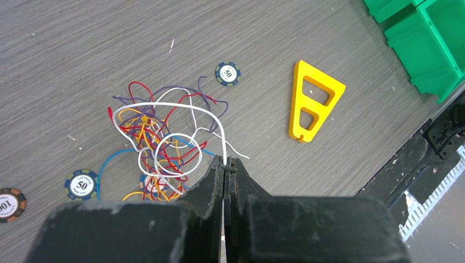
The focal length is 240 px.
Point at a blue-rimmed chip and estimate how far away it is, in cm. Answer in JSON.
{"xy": [226, 71], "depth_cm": 37.1}
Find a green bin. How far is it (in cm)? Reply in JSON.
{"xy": [426, 36], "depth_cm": 40.5}
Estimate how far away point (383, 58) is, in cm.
46.2
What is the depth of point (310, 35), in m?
0.423
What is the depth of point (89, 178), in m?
0.305
